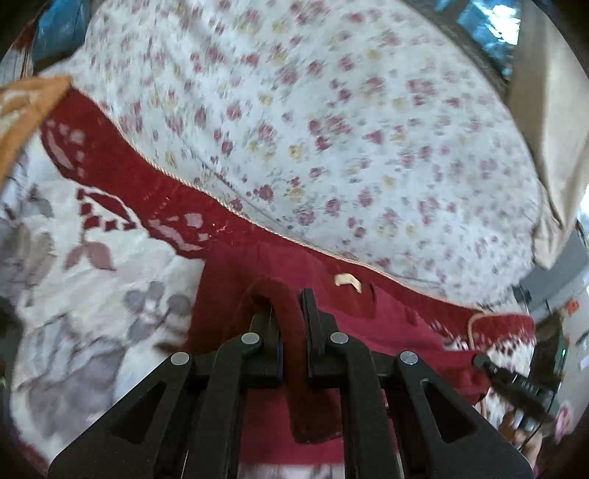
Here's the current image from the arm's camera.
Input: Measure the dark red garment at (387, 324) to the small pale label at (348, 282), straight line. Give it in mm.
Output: They're about 93 millimetres apart.
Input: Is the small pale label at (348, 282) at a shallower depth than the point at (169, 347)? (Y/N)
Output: N
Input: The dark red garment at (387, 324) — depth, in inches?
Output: I'd estimate 12.3 inches.
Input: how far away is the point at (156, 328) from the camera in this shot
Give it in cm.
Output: 17.3 centimetres from the camera.
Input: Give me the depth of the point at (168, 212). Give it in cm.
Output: 28.2 centimetres.
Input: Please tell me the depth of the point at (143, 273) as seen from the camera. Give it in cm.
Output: 19.6 centimetres from the camera.
